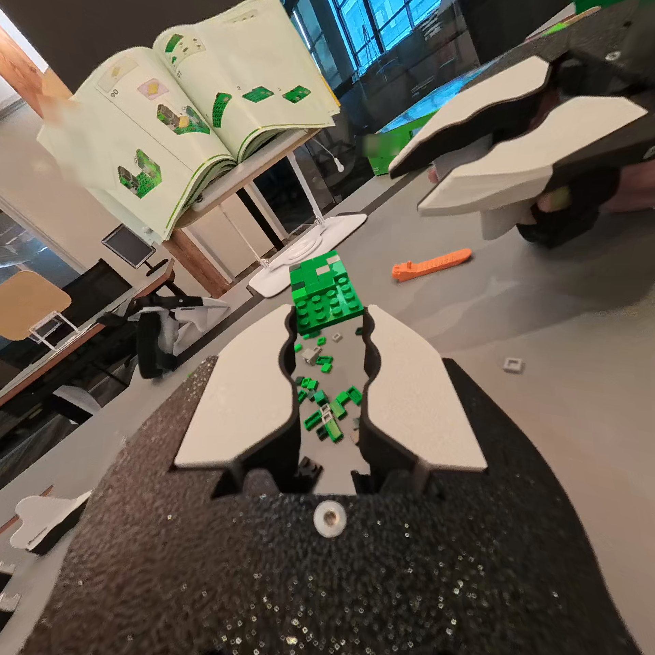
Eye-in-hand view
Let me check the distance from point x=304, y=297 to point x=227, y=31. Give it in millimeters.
Approx. 469 mm
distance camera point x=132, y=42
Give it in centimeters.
Approx. 35.8 cm
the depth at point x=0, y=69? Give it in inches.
Approx. 62.2 in
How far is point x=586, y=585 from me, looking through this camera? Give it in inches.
Approx. 1.8 in
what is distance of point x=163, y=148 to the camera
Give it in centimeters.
Approx. 34.0 cm
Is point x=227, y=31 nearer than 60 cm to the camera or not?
Yes
